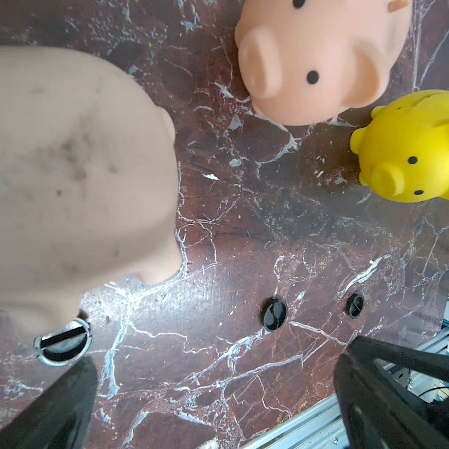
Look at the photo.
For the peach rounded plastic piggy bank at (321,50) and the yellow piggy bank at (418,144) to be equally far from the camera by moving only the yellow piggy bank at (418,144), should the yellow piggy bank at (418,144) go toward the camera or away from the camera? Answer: toward the camera
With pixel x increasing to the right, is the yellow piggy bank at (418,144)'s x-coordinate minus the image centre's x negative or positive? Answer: positive
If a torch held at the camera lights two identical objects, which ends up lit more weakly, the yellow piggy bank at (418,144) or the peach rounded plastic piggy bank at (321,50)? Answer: the yellow piggy bank
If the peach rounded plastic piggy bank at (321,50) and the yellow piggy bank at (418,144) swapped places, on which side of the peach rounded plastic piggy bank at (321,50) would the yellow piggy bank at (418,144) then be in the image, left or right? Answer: left
